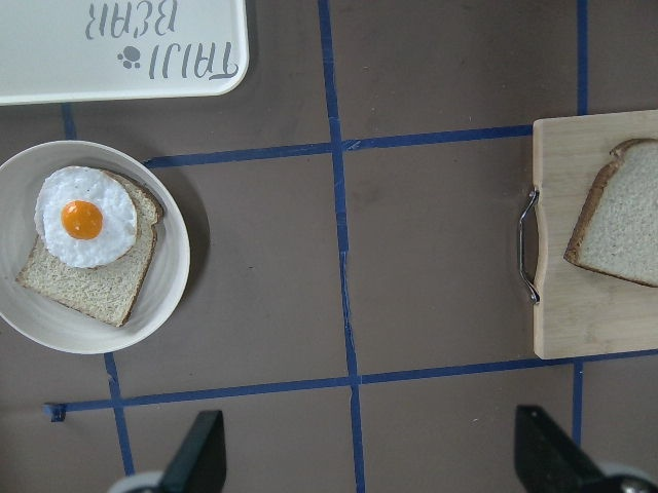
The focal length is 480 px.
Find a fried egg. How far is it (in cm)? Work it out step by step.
Pixel: (85, 216)
Edge pixels: (35, 217), (136, 217)
Span in the image = 136 - 35 = 101 px
Actual span ~ 9.1 cm
Depth = focal length * actual span / span in the image = 480 * 9.1 / 101 = 43.2 cm
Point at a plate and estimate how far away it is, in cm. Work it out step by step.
Pixel: (51, 324)
Edge pixels: (95, 143), (95, 352)
Span in the image = 352 - 143 = 209 px
Actual span ~ 19.6 cm
Depth = focal length * actual span / span in the image = 480 * 19.6 / 209 = 45.0 cm
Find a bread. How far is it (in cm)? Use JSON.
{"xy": [104, 292], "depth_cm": 45.1}
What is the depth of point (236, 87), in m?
0.44
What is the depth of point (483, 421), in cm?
50.7
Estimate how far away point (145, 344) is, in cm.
48.1
